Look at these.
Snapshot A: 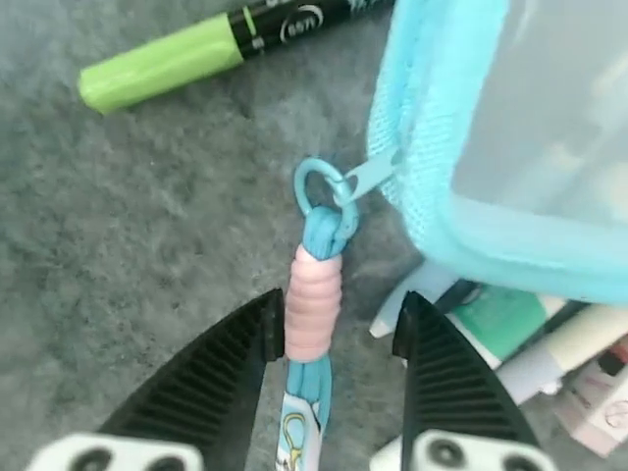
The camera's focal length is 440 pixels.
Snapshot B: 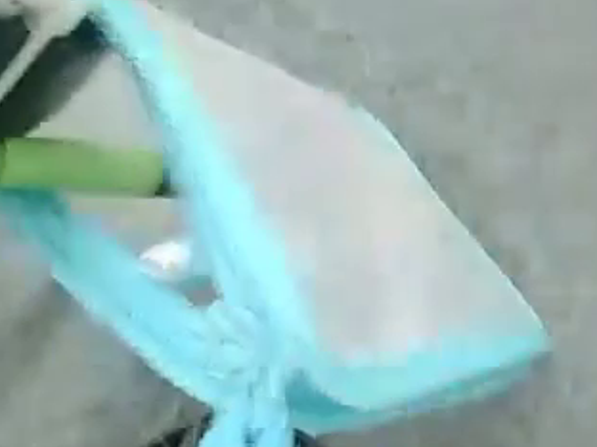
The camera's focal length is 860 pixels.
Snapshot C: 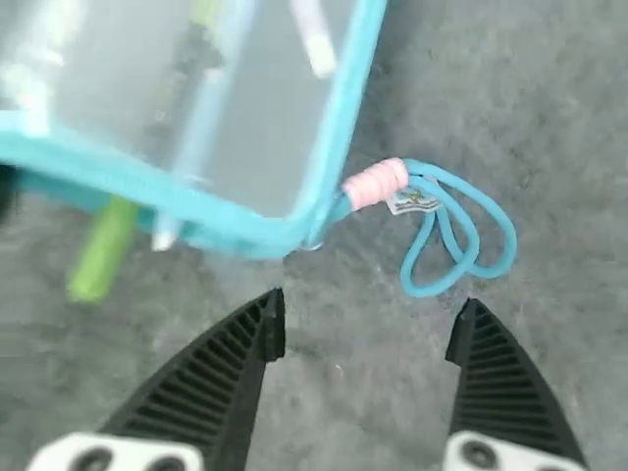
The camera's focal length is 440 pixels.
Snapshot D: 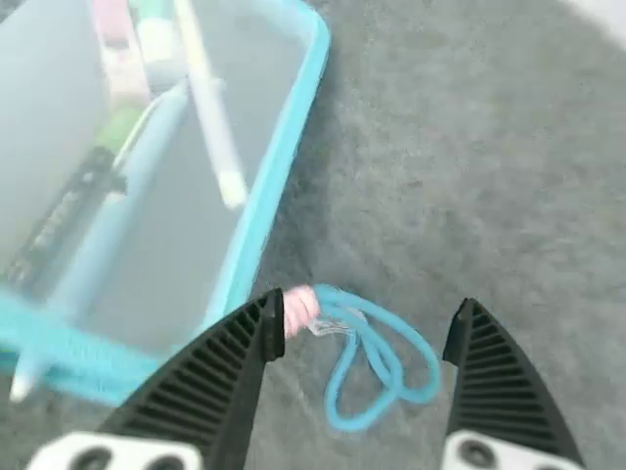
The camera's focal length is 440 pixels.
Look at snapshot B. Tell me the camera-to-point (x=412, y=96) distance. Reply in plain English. It's roughly 40.8 cm from the lens.
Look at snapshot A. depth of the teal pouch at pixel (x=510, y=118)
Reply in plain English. 12.1 cm, roughly.
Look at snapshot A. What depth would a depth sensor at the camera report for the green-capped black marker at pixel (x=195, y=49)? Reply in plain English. Depth: 10.8 cm.
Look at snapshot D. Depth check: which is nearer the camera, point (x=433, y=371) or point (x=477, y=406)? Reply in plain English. Point (x=477, y=406) is in front.
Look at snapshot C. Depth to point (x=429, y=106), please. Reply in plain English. It's roughly 23.8 cm from the lens.
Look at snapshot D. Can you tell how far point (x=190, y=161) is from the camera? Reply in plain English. Depth: 23.2 cm.
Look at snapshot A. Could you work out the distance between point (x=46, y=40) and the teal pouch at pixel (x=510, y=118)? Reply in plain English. Around 12.5 cm, point to point.
